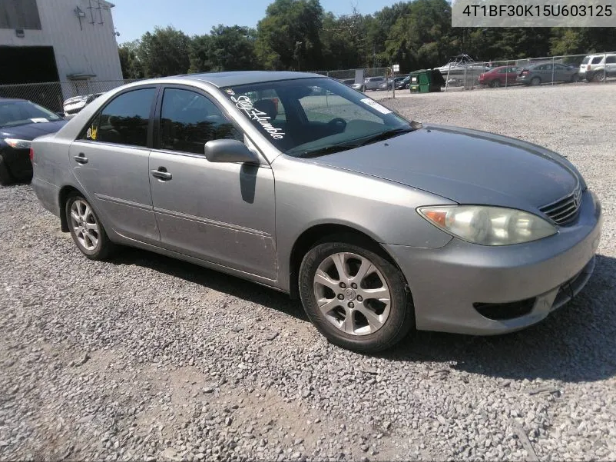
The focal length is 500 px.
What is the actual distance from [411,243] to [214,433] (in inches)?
54.2

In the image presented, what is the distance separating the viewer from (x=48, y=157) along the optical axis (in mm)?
4920

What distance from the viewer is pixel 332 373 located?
2.85 meters

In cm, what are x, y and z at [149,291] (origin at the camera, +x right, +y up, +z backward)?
(-131, -50, -413)

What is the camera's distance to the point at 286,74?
4.17 m

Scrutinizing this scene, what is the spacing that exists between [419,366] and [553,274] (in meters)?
0.88

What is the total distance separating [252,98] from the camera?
3573mm

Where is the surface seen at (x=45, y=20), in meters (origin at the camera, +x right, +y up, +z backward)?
(-14.77, 11.85, -28.06)

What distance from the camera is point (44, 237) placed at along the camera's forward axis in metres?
5.80

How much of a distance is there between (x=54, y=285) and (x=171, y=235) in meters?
1.34

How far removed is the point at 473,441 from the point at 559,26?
77.2 m

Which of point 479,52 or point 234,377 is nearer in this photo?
point 234,377

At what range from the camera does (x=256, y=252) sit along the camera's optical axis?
3316 mm

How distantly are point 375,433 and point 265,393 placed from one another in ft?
2.17

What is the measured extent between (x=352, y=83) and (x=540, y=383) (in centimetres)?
2859

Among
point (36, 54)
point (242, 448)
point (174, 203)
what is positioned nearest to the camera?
point (242, 448)

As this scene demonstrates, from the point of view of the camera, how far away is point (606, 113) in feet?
44.6

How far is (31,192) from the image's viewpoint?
832cm

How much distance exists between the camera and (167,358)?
3133 mm

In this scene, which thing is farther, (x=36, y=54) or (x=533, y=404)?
(x=36, y=54)

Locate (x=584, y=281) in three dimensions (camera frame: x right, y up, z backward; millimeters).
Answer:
(1631, -298, -2943)

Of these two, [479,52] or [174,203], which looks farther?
[479,52]

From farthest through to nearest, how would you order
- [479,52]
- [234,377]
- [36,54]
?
1. [479,52]
2. [36,54]
3. [234,377]
